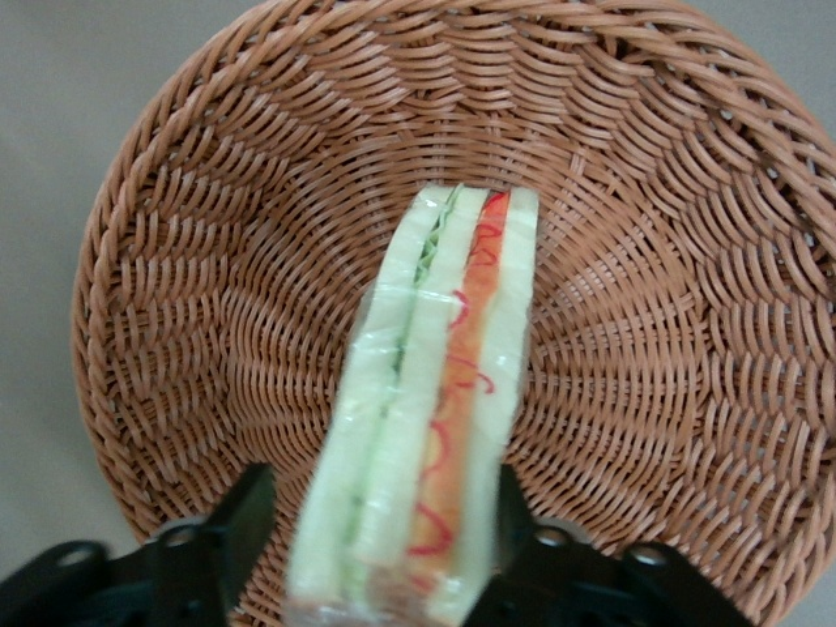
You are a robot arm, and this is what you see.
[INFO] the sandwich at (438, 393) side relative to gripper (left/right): right
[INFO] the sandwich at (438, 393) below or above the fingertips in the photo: above
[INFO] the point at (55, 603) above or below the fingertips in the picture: below
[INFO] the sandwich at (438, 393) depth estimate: 5.5 inches
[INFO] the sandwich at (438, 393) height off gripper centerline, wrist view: up by 1.4 inches
